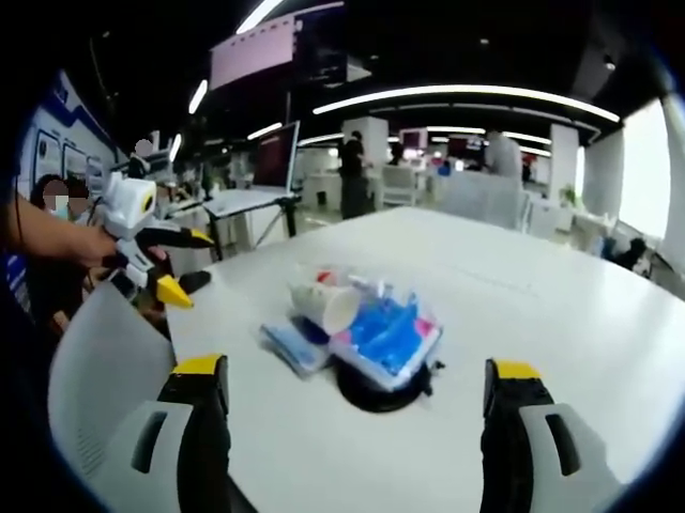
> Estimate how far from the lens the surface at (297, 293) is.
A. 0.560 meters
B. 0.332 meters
B. 0.332 meters
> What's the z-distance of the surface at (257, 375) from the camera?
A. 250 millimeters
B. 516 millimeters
A. 250 millimeters
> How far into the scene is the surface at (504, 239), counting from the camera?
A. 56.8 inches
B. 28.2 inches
B. 28.2 inches
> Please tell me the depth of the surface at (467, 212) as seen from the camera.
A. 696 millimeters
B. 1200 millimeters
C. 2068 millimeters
B. 1200 millimeters
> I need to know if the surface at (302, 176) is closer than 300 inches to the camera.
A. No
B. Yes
B. Yes
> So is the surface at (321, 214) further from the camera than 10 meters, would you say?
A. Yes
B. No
B. No
